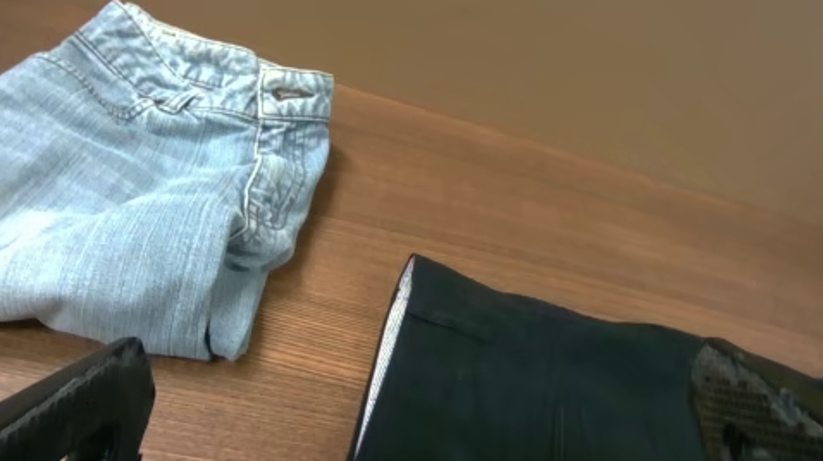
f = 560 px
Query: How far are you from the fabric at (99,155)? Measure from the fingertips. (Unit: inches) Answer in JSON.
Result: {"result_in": 12.8}
